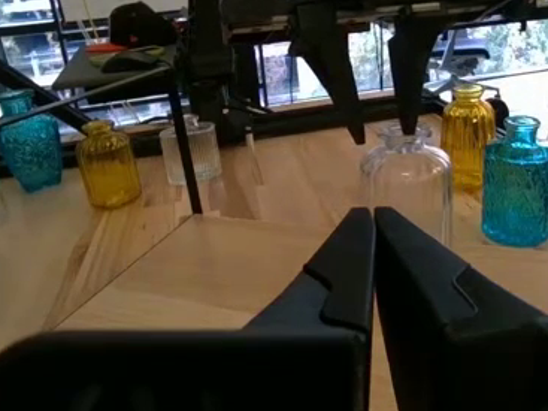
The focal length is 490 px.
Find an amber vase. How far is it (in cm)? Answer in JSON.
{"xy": [469, 112], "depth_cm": 53.0}
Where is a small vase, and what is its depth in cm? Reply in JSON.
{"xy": [27, 138], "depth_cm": 61.6}
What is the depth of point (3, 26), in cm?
313.4
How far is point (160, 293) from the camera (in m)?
0.34
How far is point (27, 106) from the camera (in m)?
0.65
